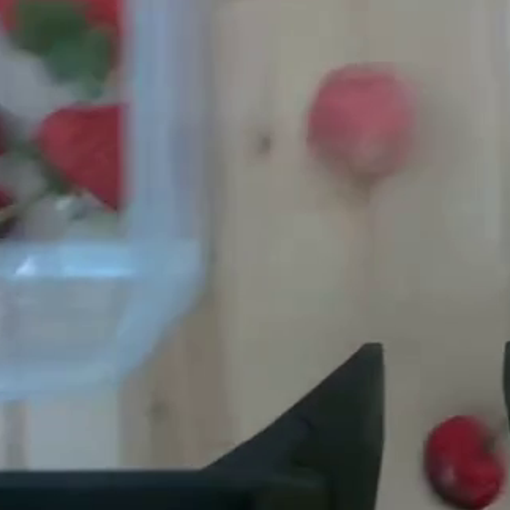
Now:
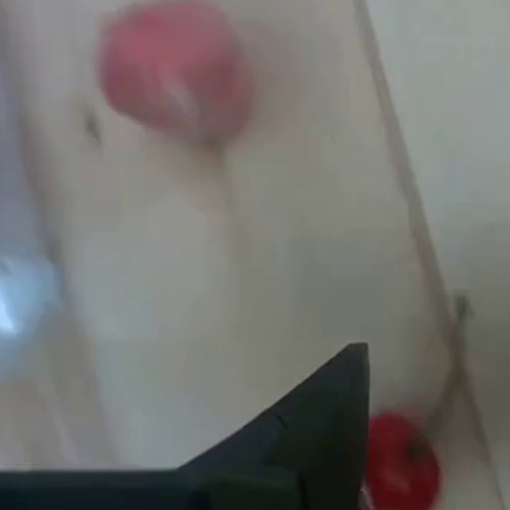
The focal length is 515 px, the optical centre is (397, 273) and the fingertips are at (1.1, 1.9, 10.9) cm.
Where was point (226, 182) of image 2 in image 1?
[369, 211]
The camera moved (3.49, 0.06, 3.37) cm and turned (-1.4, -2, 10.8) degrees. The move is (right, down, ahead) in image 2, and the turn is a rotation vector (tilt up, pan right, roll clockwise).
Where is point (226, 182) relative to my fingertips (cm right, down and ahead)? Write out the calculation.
Match in image 1: (369, 211)
Lens distortion: small
Corrected for the turn = (369, 211) rotated by (1.4, 2, -10.8) degrees = (375, 203)
Disparity in x = 375 - 226 = 149 px
Pixels from centre = 375 - 397 = -22 px
Depth = (focal length * move right - pixels from centre * move ahead) / disparity = (515 * 3.49 - (-22) * 3.37) / 149 = (1797.35 - (-74.14)) / 149 = 1871.49 / 149 = 12.6 cm
Right of the camera = (x - centre x) * depth / focal length = (226 - 397) * 12.6 / 515 = -4.2 cm
Down from the camera = (y - centre y) * depth / focal length = (182 - 273) * 12.6 / 515 = -2.2 cm
From the fingertips = (right, down, depth) - fingertips = (-4.2, -2.2, 12.6) - (1.1, 1.9, 10.9) = (-5.3, -4.1, 1.7) cm
Would closing now pinch that exact spot? no
